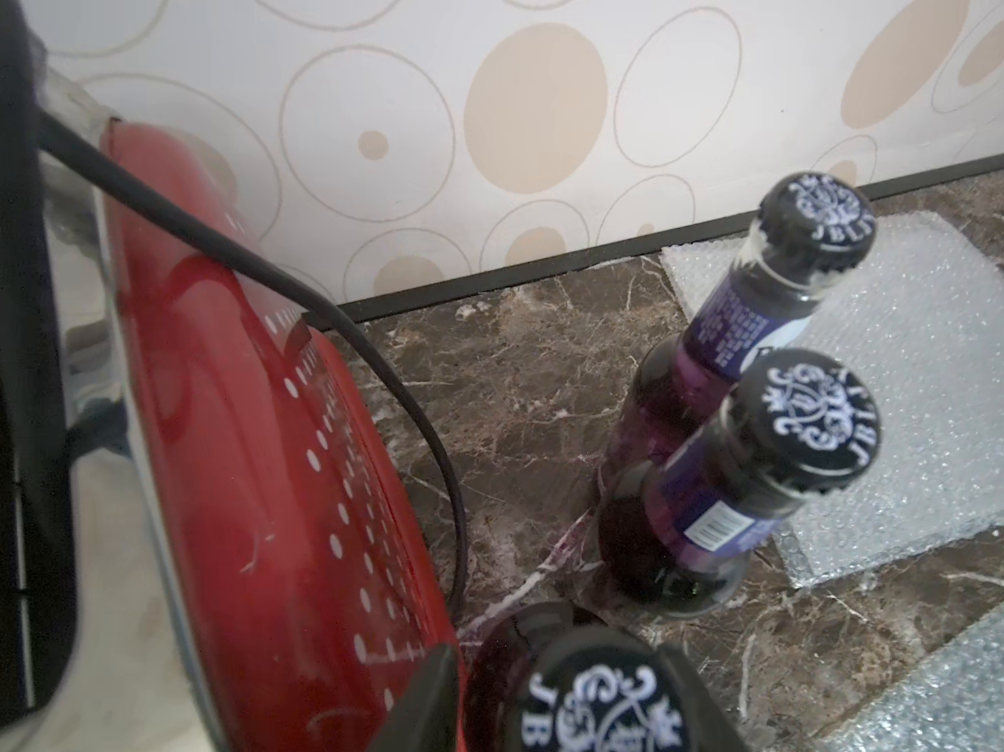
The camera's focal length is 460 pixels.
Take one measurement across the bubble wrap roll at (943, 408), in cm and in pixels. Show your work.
True span: about 27.6 cm
Edges: (888, 216), (979, 530)
Span in the image = sqrt((979 - 888)^2 + (530 - 216)^2) = 327 px
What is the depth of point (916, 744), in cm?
24.9
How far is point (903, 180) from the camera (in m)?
0.50
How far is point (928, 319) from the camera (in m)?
0.38
